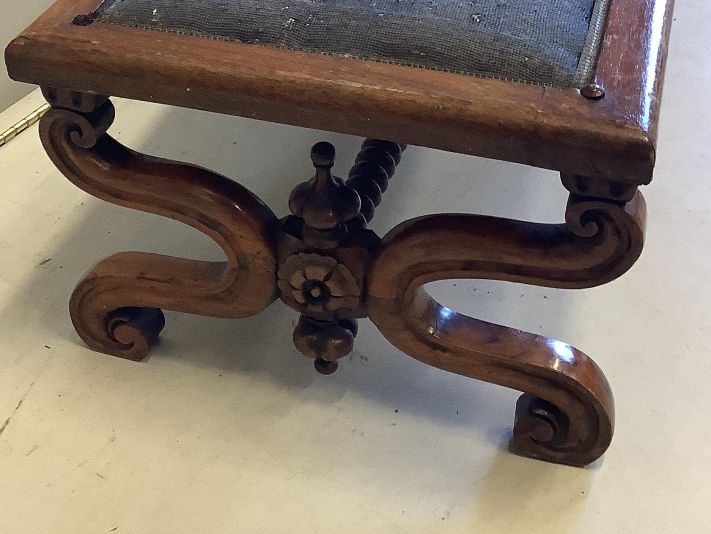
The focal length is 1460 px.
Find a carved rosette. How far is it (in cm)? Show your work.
Pixel: (318, 285)
Opposite edges: (279, 270), (358, 301)
Size in pixels = sqrt((358 - 279)^2 + (301 - 270)^2) = 85 px
Actual size: about 6.7 cm
Distance from the camera = focal length * actual size / size in pixels = 1460 * 6.7 / 85 = 115.1 cm
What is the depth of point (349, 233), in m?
1.137
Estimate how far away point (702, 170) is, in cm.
143.6
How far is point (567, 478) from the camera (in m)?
1.139
